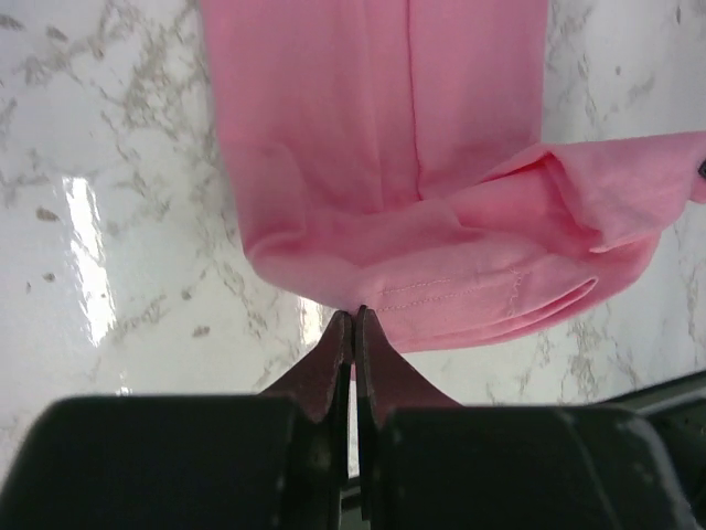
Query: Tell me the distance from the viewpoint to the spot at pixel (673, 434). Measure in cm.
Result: 45.6 cm.
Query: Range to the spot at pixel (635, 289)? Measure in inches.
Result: 16.5 in.
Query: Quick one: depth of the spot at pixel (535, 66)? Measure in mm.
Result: 316 mm.
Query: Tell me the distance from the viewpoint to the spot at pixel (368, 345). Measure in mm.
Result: 107 mm.
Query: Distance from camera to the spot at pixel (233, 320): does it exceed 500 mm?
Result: No.
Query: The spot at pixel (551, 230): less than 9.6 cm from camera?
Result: No.
